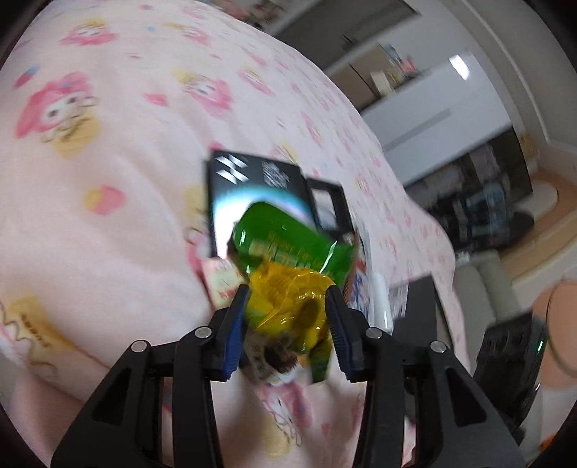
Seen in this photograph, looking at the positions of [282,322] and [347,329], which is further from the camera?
[282,322]

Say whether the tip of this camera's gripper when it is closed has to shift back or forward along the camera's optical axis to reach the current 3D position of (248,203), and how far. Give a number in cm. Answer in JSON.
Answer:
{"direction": "forward", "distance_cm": 4.9}

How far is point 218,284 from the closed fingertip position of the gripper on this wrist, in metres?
0.046

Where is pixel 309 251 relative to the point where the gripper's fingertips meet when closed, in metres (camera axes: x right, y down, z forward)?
(0.015, -0.024, 0.016)

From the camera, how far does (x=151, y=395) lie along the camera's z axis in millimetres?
48

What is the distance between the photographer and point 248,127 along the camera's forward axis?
261 millimetres

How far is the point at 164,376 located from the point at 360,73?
88.63 inches

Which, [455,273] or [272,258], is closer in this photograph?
[272,258]

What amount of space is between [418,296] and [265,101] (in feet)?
1.513

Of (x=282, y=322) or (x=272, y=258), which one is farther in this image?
(x=272, y=258)

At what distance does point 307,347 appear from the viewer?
0.374 ft

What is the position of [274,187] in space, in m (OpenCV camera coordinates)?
(-0.011, -0.045, 0.203)

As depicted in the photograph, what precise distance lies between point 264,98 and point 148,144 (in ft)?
0.855

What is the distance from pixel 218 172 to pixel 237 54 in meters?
0.366

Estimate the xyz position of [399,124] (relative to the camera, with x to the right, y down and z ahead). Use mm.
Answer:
(990, -985, 1606)

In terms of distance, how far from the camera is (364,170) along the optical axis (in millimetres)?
667

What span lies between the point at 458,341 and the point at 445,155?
163.4 cm

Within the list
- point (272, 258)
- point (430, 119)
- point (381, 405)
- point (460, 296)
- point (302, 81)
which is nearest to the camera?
point (381, 405)

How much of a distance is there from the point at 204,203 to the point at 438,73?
2221 mm

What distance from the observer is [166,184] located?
0.467 feet

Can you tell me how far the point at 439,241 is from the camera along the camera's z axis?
107.9cm

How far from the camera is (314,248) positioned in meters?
0.147

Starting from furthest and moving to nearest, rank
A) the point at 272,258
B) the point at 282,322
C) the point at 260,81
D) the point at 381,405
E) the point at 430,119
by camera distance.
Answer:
the point at 430,119 → the point at 260,81 → the point at 272,258 → the point at 282,322 → the point at 381,405

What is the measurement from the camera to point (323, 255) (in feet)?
0.480

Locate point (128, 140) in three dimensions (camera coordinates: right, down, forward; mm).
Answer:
(-118, -71, 122)

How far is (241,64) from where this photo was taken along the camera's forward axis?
0.324m

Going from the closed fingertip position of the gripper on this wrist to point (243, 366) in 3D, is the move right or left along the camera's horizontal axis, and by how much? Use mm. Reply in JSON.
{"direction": "left", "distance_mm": 31}
